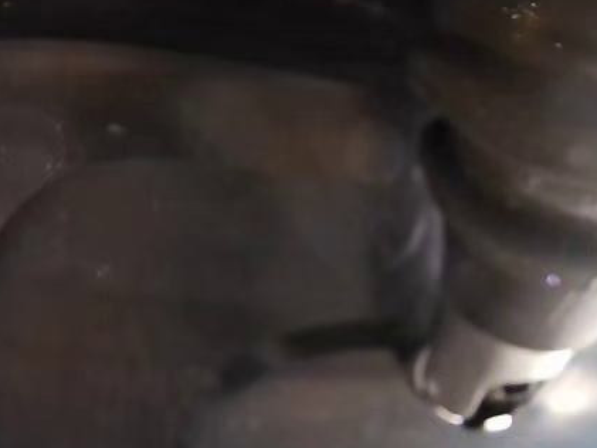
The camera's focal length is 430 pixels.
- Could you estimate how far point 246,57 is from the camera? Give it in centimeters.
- 14.1 centimeters.
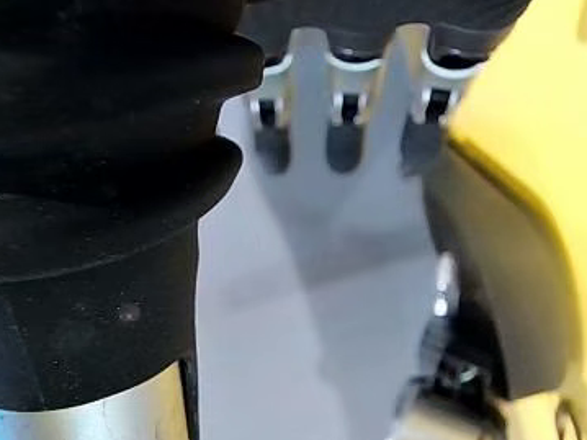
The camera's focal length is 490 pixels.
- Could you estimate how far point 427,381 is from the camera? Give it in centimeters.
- 42.7 centimeters.
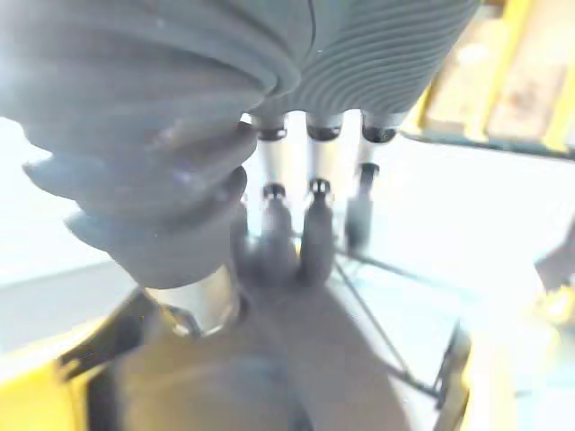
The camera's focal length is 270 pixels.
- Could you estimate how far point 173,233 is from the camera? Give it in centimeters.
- 7.5 centimeters.
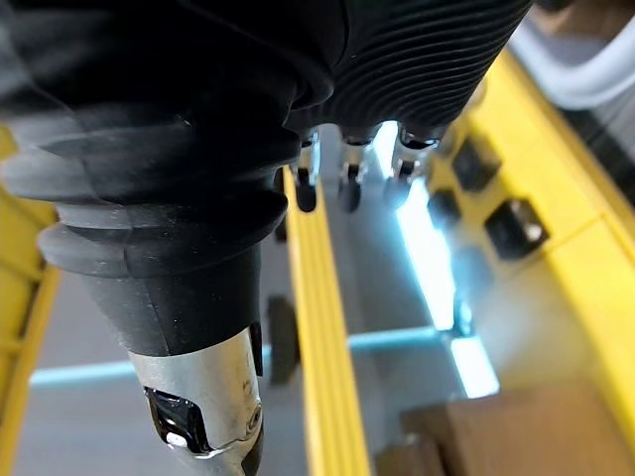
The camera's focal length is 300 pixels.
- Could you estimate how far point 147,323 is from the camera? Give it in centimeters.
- 6.5 centimeters.
